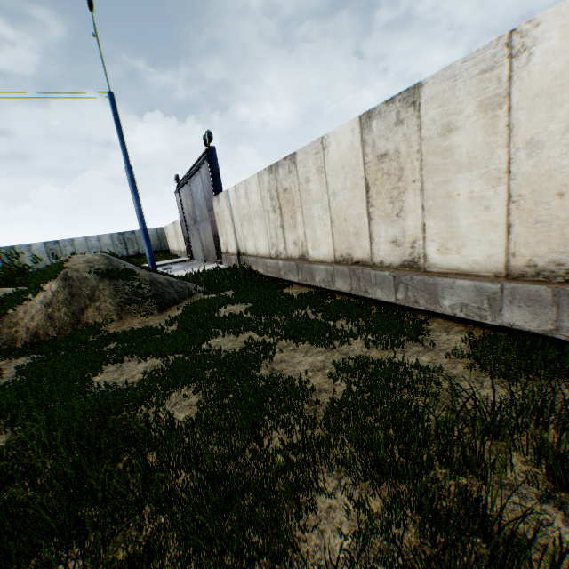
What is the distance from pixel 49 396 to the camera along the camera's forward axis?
4.19 m

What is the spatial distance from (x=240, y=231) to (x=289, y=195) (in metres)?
4.63

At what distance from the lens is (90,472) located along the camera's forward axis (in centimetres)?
249

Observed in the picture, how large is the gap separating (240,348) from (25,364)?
4386 millimetres

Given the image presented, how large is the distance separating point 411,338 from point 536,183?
2475mm

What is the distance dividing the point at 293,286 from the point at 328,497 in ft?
23.5

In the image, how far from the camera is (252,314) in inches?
265

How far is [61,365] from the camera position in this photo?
5074 mm

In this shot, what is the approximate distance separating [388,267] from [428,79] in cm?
306

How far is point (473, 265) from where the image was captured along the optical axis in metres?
4.23

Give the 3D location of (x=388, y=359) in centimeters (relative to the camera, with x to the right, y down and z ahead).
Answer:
(138, 100, 378)

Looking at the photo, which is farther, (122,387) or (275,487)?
(122,387)

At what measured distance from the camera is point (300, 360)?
14.0 ft

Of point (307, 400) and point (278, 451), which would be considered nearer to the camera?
point (278, 451)

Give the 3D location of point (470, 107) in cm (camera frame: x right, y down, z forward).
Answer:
(249, -238, 381)

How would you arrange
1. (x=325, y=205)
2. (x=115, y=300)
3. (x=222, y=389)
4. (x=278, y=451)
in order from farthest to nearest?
1. (x=115, y=300)
2. (x=325, y=205)
3. (x=222, y=389)
4. (x=278, y=451)

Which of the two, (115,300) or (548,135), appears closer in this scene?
(548,135)

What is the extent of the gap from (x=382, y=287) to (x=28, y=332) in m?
8.24

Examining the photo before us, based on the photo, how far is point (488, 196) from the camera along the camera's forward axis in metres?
3.86

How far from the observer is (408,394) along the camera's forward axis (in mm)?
3000

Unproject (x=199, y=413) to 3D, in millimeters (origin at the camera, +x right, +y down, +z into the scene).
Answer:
(-966, 1472, 3236)

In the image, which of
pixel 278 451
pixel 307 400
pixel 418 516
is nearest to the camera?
pixel 418 516

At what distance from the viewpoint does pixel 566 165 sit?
3.14m
